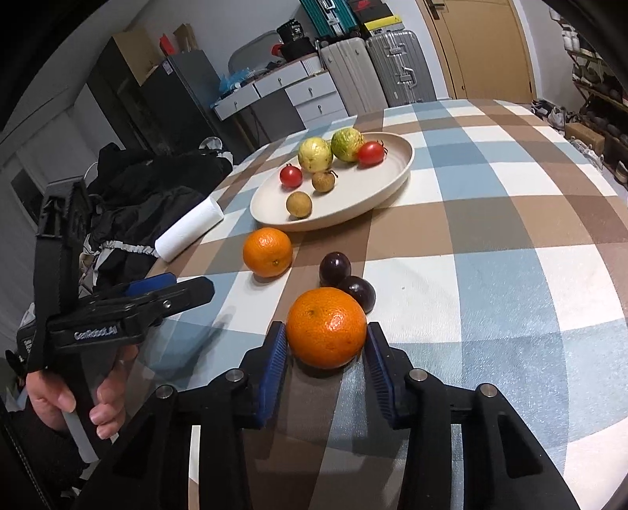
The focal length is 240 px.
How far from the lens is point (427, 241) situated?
16.6 centimetres

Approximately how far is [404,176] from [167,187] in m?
0.734

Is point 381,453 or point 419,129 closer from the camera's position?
point 381,453

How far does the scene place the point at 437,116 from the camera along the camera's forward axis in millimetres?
337

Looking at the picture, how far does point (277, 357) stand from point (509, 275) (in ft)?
0.478

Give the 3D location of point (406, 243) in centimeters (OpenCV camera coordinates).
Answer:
(6.9, -0.9, 17.3)

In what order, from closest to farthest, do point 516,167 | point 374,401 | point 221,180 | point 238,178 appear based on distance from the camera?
point 374,401 → point 516,167 → point 238,178 → point 221,180

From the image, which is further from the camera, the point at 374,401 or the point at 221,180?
the point at 221,180

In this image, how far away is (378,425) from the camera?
9.6 centimetres

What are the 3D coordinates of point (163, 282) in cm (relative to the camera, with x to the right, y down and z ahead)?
(-15.5, 2.6, 21.4)

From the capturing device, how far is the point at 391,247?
177 millimetres

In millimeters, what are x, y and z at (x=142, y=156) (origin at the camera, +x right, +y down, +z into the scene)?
(-672, -395, 713)

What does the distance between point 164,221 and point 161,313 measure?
0.633 metres

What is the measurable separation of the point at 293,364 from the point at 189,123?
2.312 metres

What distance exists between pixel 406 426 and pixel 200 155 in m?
0.961

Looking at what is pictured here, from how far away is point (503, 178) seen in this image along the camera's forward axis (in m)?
0.175

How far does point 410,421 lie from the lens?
0.059 metres

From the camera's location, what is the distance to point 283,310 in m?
0.179

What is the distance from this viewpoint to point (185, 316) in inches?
9.13

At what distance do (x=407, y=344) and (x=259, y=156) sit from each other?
1.858ft

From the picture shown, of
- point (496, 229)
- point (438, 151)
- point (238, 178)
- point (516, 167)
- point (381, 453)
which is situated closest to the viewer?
point (381, 453)

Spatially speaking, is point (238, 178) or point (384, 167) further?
point (238, 178)

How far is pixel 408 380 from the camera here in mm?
72
